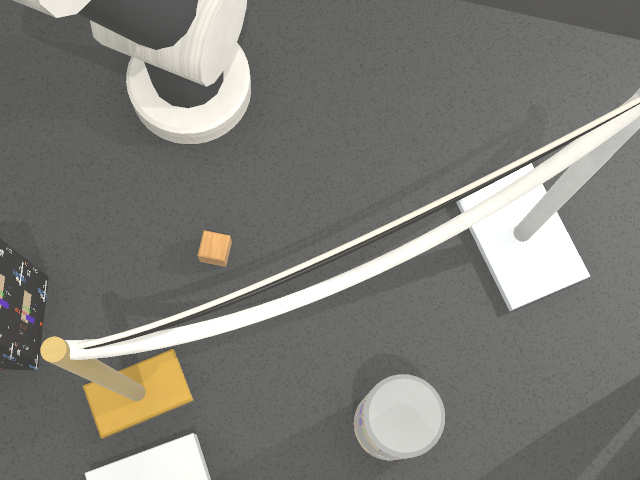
- Width of the cube at (x=214, y=248) please. Answer in inches. Round it. Return JSON.
- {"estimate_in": 1}
- distance camera the cube at (x=214, y=248)
Answer in inches. Round it. Return JSON.
- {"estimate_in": 31}
